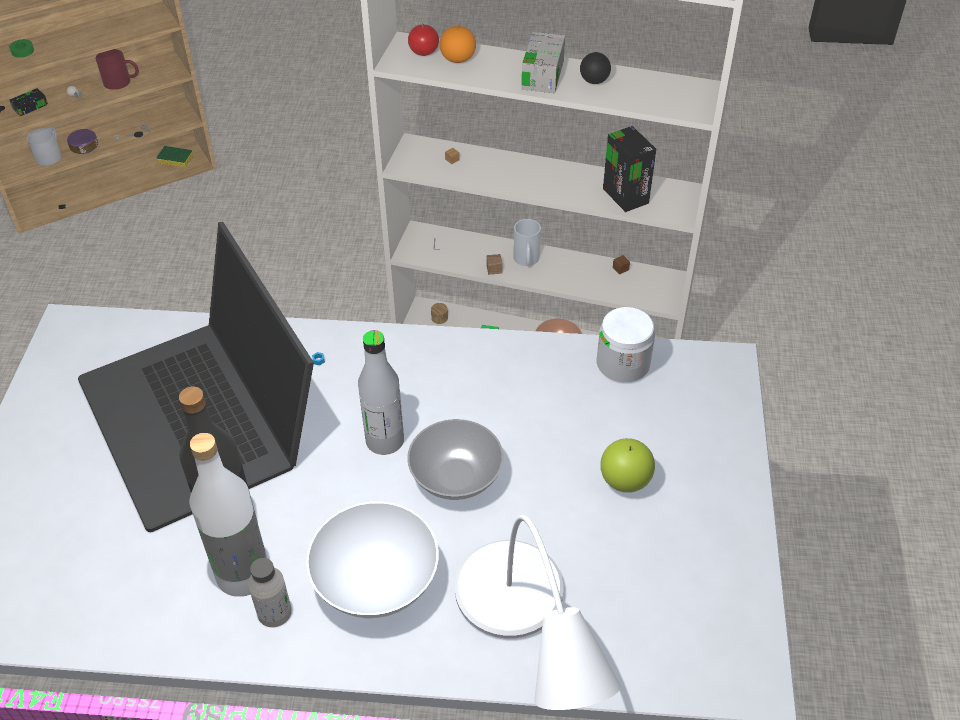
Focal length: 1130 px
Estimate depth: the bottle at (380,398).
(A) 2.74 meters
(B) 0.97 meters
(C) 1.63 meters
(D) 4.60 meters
(C) 1.63 meters

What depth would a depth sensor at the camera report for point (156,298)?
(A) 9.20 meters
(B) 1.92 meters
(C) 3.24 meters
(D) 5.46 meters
(C) 3.24 meters

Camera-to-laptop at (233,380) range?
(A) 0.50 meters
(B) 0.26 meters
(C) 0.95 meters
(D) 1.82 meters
(D) 1.82 meters

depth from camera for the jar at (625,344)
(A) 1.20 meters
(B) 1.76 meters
(B) 1.76 meters

